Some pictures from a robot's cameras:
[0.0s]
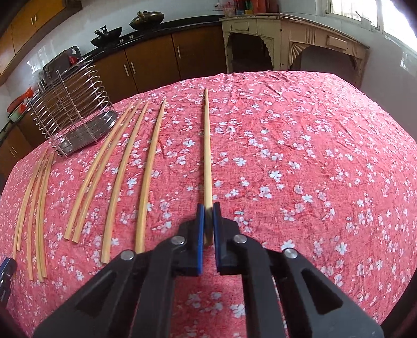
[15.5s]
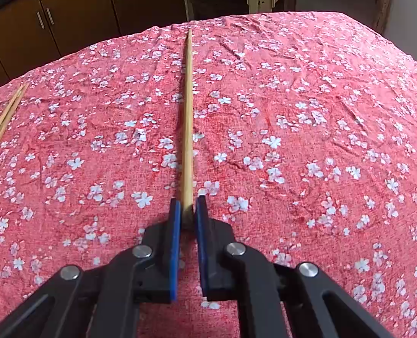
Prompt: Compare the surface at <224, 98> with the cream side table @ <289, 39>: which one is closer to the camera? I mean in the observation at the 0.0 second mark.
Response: The surface at <224, 98> is closer.

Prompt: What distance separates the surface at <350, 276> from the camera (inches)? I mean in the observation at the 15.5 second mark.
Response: Around 4.0 in.

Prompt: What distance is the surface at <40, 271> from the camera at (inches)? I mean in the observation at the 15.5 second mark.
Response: Somewhere near 4.1 in.

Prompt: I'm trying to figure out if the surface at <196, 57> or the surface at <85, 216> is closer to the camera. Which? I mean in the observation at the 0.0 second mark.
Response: Closer: the surface at <85, 216>

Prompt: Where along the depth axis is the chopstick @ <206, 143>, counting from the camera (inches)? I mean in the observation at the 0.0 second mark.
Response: Estimated at 6.9 in.

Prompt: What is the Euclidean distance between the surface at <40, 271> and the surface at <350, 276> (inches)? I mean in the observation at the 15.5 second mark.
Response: roughly 6.9 in

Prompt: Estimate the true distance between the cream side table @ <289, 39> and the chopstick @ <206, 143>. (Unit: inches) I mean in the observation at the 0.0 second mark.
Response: Best guess: 25.2 in.

